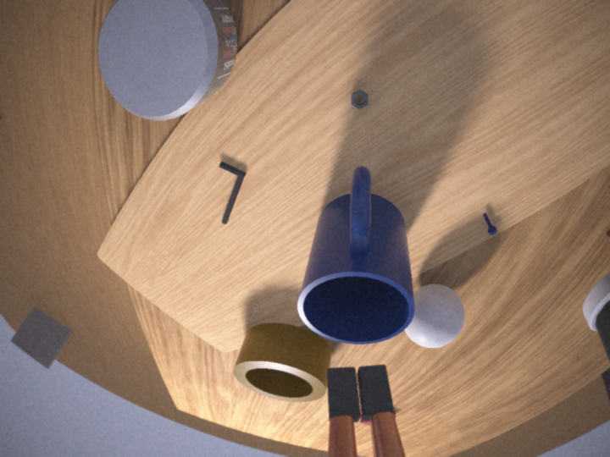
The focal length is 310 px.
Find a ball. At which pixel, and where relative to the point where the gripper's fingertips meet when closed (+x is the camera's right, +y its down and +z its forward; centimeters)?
(435, 316), offset (7.6, 1.1, 9.9)

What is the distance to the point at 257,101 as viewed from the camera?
17.9 centimetres

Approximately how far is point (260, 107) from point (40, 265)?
2.381m

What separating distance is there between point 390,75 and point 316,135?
5.9cm

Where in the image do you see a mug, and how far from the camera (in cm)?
(385, 260), 15.6 cm

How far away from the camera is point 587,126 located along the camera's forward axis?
0.139m

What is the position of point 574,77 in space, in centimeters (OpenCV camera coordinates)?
(16.7, -9.4, 12.4)

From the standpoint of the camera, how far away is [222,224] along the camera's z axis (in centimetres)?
24.6

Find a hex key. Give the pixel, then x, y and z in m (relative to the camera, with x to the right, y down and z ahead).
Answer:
(235,189), at (-0.050, -0.028, 0.218)

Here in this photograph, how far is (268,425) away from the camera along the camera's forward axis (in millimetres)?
587

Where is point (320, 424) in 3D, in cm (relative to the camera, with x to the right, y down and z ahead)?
(3.1, 38.4, 52.4)

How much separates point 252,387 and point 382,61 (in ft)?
1.137

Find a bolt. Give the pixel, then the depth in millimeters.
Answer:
(491, 228), 197 millimeters

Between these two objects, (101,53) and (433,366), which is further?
(433,366)

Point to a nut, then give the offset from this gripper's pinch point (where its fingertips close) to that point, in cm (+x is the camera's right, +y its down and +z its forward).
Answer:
(363,103), offset (1.4, -12.5, 5.7)

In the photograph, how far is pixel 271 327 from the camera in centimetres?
31.2

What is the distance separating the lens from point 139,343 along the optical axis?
1912 millimetres

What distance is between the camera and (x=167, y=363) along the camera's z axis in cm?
47.1

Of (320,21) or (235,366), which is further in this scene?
(235,366)

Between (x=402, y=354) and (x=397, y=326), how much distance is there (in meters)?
0.179

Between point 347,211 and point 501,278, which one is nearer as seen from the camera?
point 347,211

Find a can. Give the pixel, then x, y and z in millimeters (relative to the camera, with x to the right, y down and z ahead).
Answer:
[166, 54], at (-73, -92, 134)

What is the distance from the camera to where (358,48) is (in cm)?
15.0
